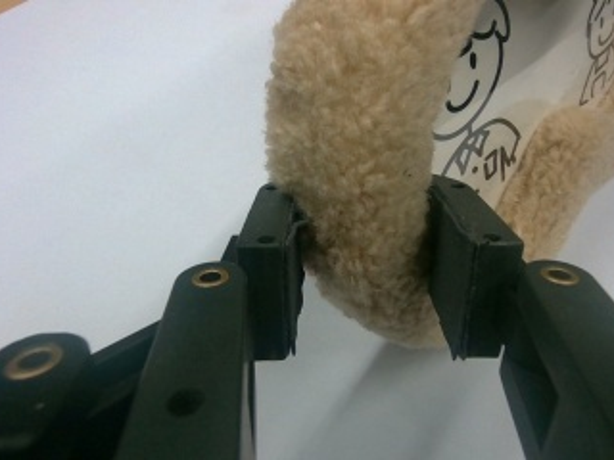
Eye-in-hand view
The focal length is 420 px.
camera depth of pixel (52,250):
7.2 in.
distance from pixel (392,384) to pixel (52,250):
5.9 in.
pixel (355,401) depth (from camera):
5.3 in.
